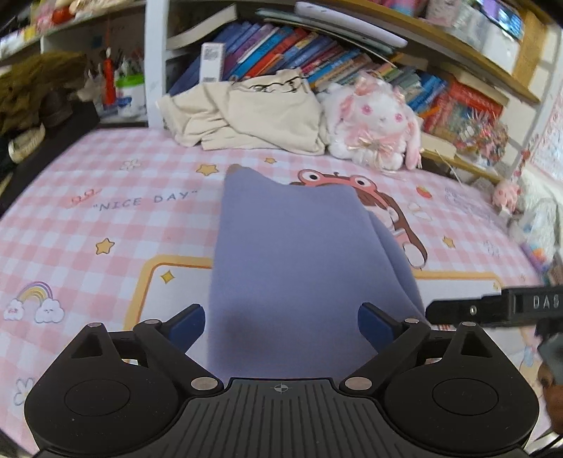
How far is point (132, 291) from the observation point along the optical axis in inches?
8.76

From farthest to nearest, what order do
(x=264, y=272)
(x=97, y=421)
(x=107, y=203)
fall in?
(x=107, y=203), (x=264, y=272), (x=97, y=421)

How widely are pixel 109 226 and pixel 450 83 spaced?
747mm

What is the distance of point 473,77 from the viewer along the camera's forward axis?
0.416m

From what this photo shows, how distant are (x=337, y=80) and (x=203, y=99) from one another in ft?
0.935

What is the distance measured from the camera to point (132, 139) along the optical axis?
1.425ft

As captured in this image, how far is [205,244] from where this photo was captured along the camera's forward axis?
28.0cm

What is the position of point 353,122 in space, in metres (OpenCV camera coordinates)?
(0.128, -0.217, 0.425)

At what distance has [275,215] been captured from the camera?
0.245m

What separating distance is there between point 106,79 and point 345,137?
537 millimetres

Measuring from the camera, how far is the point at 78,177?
0.332 meters

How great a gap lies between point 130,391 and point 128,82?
25.72 inches

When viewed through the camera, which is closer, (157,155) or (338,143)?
(157,155)

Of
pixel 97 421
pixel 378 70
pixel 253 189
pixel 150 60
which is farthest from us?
pixel 378 70

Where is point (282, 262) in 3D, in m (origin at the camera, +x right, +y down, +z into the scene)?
(0.000, 0.016, 0.206)

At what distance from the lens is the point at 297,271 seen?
0.202 m

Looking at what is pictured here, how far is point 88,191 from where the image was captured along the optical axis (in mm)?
313

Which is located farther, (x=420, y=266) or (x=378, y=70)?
(x=378, y=70)

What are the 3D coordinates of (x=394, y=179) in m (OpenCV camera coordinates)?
(0.215, -0.121, 0.463)

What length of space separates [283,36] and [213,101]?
8.25 inches

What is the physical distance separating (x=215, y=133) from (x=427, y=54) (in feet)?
1.826

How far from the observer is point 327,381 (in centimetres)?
6.1
